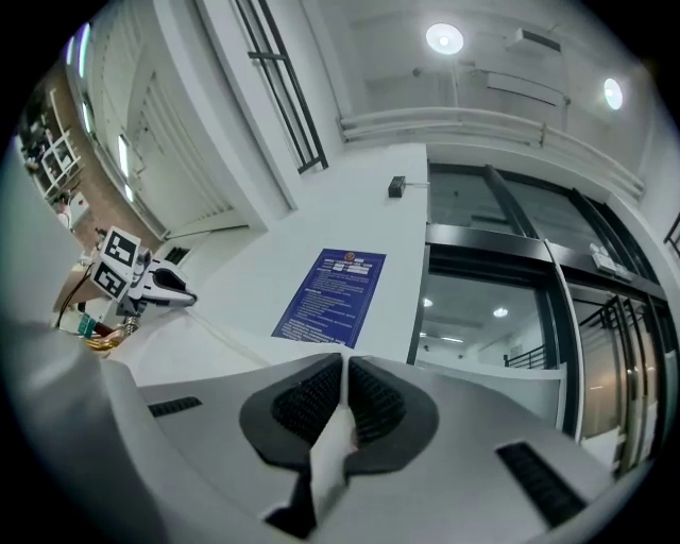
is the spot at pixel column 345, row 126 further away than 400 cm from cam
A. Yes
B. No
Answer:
B
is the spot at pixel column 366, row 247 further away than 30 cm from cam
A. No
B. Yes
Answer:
B
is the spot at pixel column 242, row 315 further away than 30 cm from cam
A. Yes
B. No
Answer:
A
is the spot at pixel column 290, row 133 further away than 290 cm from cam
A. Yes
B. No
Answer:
B
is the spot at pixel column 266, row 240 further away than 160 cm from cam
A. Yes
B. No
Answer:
B
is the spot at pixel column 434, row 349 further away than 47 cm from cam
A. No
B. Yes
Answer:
B
